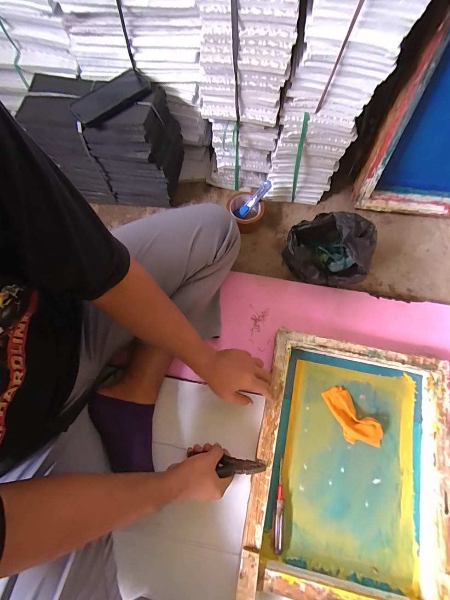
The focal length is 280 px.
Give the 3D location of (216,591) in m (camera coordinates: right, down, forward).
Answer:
(-0.016, 0.506, 0.483)

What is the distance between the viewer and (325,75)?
49.0 cm

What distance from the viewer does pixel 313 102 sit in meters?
0.539

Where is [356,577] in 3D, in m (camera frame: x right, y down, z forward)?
(0.235, 0.496, 0.495)

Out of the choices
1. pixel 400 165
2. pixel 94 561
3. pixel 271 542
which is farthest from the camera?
pixel 400 165

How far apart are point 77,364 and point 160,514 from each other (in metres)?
0.337

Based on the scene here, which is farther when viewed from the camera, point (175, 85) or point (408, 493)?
point (175, 85)

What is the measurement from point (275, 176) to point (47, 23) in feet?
1.806

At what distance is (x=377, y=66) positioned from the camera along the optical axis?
1.523 ft

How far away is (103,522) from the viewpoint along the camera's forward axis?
1.245 ft

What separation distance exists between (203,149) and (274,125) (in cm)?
26.0

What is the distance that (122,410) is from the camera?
544mm

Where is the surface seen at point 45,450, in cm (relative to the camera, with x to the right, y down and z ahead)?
(-28.5, 23.9, 44.1)

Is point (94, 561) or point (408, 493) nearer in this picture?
point (94, 561)

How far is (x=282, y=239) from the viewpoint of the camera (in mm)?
729

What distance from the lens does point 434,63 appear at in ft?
1.619

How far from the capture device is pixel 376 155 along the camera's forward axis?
2.082ft

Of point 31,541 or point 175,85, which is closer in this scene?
point 31,541

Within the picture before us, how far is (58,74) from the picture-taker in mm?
592

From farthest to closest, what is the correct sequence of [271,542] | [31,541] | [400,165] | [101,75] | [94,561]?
[400,165] → [101,75] → [271,542] → [94,561] → [31,541]

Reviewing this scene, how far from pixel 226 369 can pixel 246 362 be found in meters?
0.048

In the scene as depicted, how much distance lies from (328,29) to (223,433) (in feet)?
2.403

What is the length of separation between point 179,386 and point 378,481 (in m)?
0.445
